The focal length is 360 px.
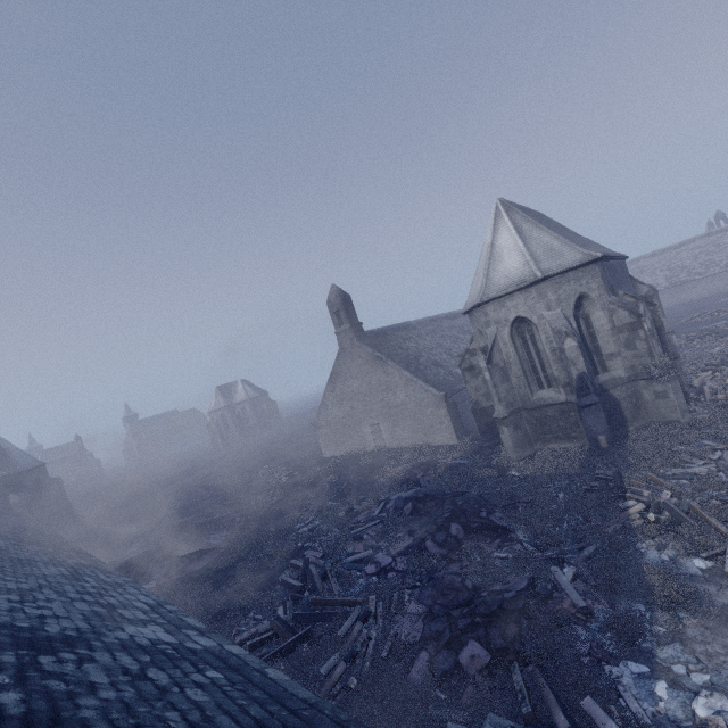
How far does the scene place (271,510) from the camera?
69.6 feet

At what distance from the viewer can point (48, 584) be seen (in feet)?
23.4

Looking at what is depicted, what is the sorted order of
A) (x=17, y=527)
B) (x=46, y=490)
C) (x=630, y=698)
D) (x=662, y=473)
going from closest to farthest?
(x=630, y=698) → (x=662, y=473) → (x=17, y=527) → (x=46, y=490)

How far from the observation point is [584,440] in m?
15.7

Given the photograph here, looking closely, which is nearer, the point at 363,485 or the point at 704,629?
the point at 704,629

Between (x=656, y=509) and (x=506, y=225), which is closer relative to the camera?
(x=656, y=509)

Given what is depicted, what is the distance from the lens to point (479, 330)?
18.6m

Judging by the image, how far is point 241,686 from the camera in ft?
13.9

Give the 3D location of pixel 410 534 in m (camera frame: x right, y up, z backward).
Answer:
(1.62, -6.00, -12.84)

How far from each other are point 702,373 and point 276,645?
23382mm

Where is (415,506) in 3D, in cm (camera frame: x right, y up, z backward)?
(207, -571, -1456)

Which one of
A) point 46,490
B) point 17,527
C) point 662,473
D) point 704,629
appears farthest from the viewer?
point 46,490

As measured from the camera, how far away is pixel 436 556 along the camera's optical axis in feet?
36.7

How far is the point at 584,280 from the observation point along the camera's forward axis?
1542 centimetres

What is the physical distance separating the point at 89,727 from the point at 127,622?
3.89m

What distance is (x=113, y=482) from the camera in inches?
3036

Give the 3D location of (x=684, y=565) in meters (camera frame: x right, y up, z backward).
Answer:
(7.07, -4.46, -8.04)

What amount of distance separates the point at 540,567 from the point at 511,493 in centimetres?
429

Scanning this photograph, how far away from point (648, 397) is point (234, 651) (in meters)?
17.0

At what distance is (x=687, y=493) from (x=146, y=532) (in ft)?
103

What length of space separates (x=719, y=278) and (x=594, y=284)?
182ft

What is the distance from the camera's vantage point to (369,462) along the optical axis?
83.6 ft
